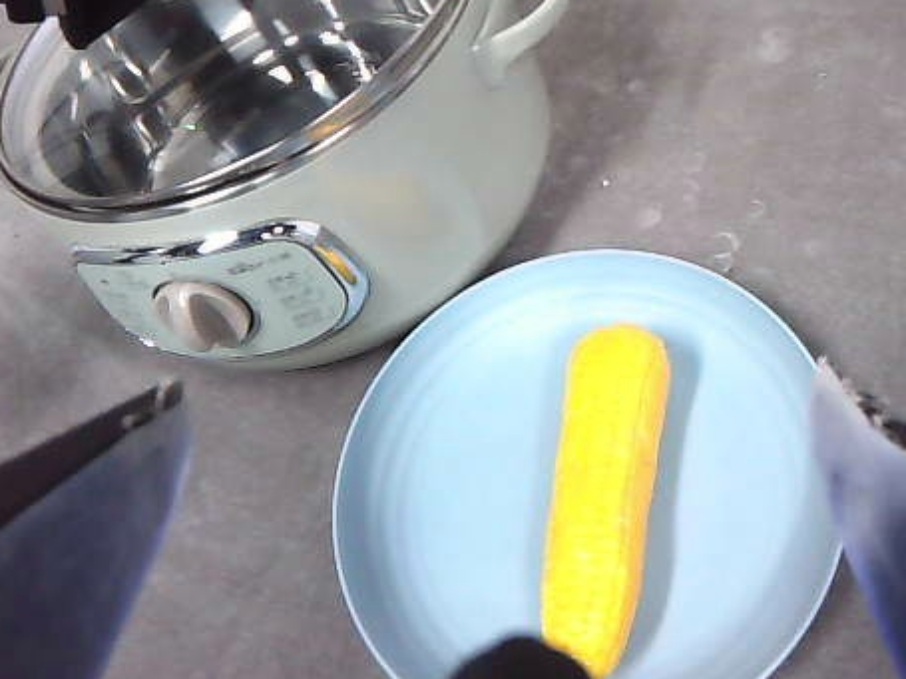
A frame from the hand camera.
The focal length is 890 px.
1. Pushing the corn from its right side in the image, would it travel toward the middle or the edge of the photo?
the middle
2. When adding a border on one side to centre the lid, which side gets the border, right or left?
left
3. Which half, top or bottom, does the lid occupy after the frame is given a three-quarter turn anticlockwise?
top
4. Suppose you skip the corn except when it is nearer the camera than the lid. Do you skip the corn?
no
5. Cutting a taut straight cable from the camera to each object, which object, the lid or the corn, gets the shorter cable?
the corn
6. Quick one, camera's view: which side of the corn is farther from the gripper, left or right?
right
